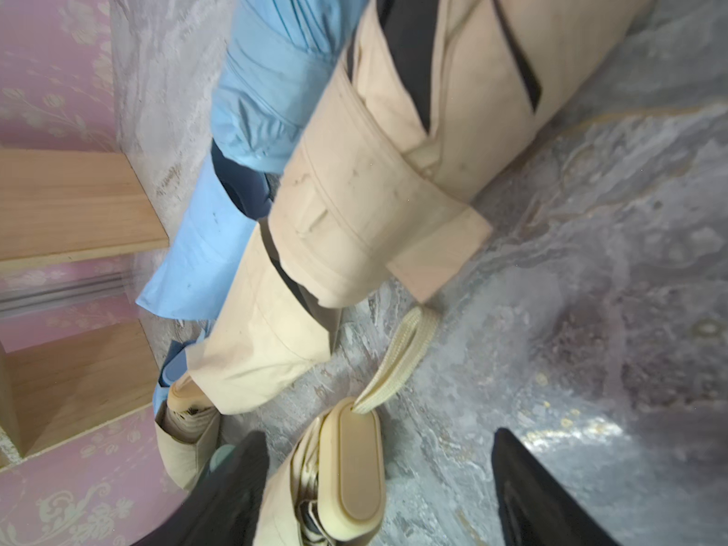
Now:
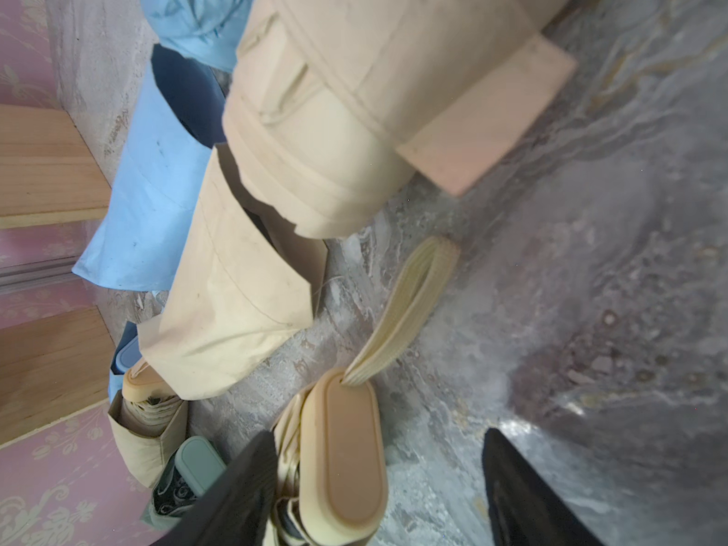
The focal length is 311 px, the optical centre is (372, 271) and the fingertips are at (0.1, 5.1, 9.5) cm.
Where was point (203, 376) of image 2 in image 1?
[240, 396]
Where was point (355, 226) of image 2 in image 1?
[361, 298]
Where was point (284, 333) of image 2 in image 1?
[307, 365]
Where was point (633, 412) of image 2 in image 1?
[561, 448]
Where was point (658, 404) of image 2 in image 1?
[576, 442]
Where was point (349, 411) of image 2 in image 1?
[357, 431]
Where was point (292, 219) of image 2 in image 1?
[316, 295]
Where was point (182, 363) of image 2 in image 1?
[223, 384]
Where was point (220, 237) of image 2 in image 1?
[260, 291]
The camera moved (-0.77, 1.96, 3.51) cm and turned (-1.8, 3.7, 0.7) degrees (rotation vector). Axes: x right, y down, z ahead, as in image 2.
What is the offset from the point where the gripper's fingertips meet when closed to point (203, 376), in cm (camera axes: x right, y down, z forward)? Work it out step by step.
Match in image 1: (240, 396)
Lens distortion: small
Without the rotation = (240, 396) rotated by (1.8, -3.7, -0.7) degrees = (219, 390)
Disparity in x = 219 - 203 = 16 px
Pixels from centre = 219 - 372 = -153 px
Depth = (focal length * move right - pixels from centre * move ahead) / disparity = (311 * (-0.77) - (-153) * 3.51) / 16 = (-239.47 - (-537.03)) / 16 = 297.56 / 16 = 18.6 cm
Right of the camera ≈ -10.2 cm
Down from the camera ≈ 5.9 cm
From the fingertips = (right, down, depth) - fingertips = (-10.2, 5.9, 18.6) - (0.1, 5.1, 9.5) = (-10.3, 0.8, 9.1) cm
Would closing now pinch that exact spot? no
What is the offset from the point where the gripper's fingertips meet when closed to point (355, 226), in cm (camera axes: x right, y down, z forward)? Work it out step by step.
Match in image 1: (361, 298)
Lens distortion: small, but non-square pixels can throw off triangulation
Depth ≈ 9.6 cm
Right of the camera = (x - centre x) * depth / focal length = (355 - 372) * 9.6 / 311 = -0.5 cm
Down from the camera = (y - centre y) * depth / focal length = (226 - 271) * 9.6 / 311 = -1.4 cm
From the fingertips = (right, down, depth) - fingertips = (-0.5, -1.4, 9.6) - (0.1, 5.1, 9.5) = (-0.6, -6.5, 0.1) cm
Would closing now pinch that exact spot? no
